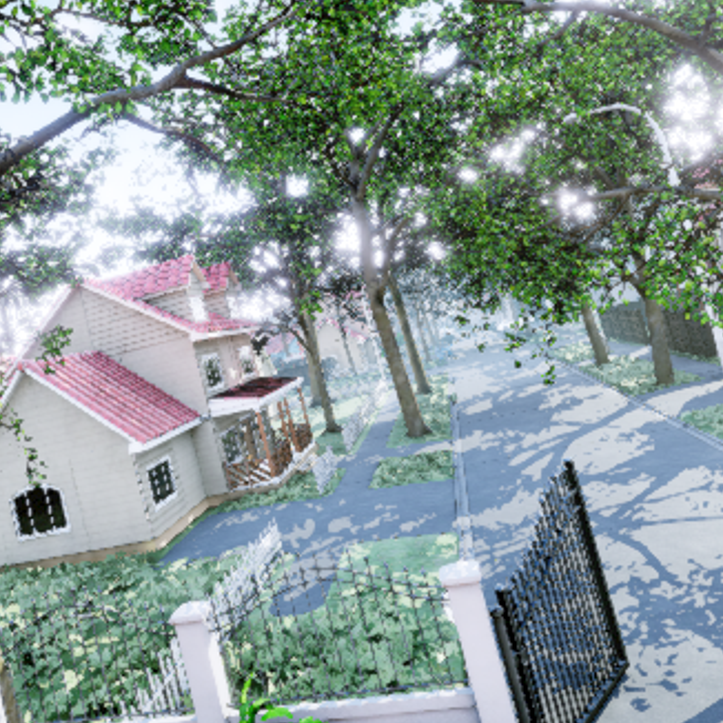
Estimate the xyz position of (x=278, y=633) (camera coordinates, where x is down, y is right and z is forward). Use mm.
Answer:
(5263, -1756, 14290)

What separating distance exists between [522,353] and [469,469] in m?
36.6

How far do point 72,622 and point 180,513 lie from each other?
7.67 m

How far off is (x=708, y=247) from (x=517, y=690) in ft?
29.4

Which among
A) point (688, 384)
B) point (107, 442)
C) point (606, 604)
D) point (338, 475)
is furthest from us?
point (688, 384)

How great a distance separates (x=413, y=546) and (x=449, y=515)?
7.81 feet

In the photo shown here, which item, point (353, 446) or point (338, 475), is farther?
point (353, 446)

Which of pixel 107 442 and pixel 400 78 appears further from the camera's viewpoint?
pixel 107 442

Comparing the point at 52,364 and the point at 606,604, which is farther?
the point at 52,364

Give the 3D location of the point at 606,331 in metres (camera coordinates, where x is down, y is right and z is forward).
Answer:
(-2.49, 17.34, 56.43)

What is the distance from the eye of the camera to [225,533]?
21869 mm

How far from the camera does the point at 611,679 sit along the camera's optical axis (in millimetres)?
10482

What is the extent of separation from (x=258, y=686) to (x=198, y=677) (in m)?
3.98

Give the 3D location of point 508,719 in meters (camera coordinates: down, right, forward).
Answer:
(3.81, 1.47, 8.42)

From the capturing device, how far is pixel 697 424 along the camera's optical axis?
24.1 m

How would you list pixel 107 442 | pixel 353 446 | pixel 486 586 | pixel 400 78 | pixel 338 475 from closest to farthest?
pixel 400 78, pixel 486 586, pixel 107 442, pixel 338 475, pixel 353 446

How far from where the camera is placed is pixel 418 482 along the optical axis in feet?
79.1

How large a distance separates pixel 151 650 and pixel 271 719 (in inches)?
218

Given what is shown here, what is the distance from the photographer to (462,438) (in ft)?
99.8

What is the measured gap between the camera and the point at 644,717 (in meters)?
9.86

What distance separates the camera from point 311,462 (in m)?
29.9

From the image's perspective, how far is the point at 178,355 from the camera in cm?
2602

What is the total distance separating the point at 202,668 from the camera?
8757 millimetres
